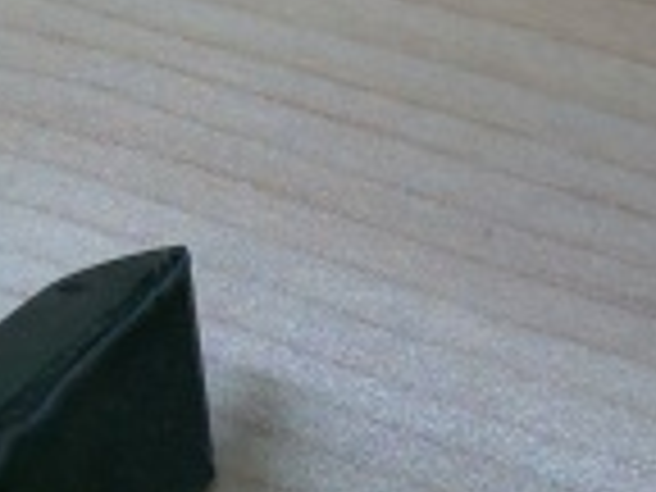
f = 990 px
[request] How far away from the viewer does the spot at pixel (375, 444) sit?
[reply] 10.2 centimeters
[request] Which is the closer of the two, the spot at pixel (79, 284) or the spot at pixel (485, 202)?
[reply] the spot at pixel (79, 284)
[request] What's the distance from my viewpoint to the spot at pixel (61, 389)?
[reply] 7.1 centimeters
[request] i need the depth for the spot at pixel (485, 293)
[reply] 10.6 centimeters
